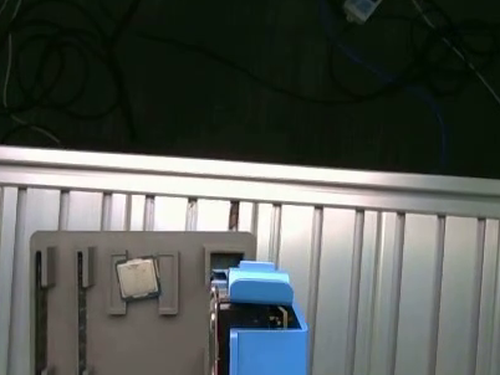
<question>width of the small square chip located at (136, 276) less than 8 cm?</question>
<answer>Yes</answer>
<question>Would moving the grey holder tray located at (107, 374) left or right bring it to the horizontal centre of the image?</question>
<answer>Right</answer>
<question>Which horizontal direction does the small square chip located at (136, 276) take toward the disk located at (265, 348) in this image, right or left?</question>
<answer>Right</answer>
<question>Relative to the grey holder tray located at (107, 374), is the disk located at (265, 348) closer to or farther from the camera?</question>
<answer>Closer</answer>
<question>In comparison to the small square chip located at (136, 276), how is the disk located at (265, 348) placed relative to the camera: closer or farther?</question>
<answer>Closer</answer>
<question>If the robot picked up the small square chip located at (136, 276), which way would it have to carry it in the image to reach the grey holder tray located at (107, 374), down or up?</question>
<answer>Down</answer>
